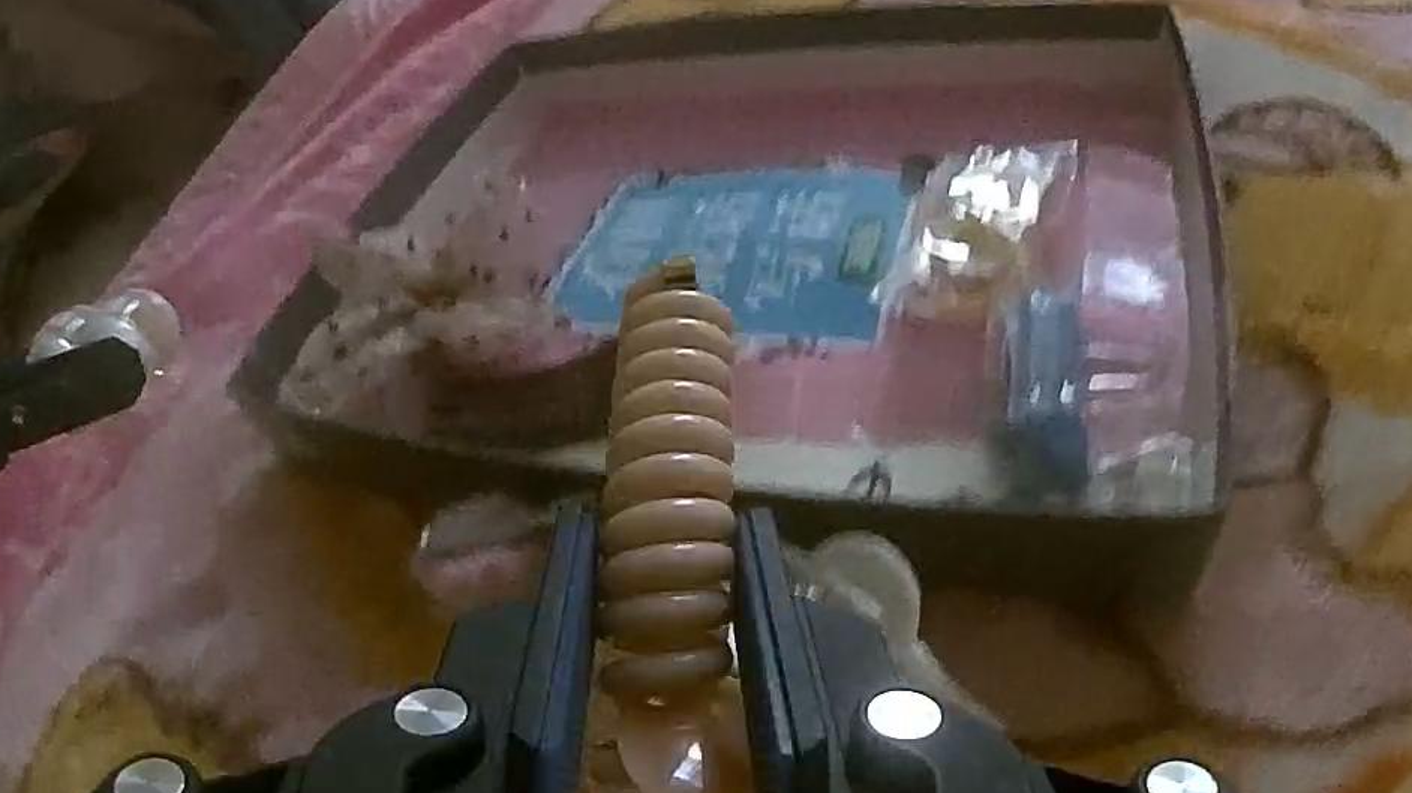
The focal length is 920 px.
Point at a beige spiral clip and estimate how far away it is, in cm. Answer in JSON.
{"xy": [667, 444], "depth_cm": 12.4}
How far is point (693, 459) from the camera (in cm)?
12.2
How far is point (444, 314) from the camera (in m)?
0.30
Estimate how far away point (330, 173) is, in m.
0.48
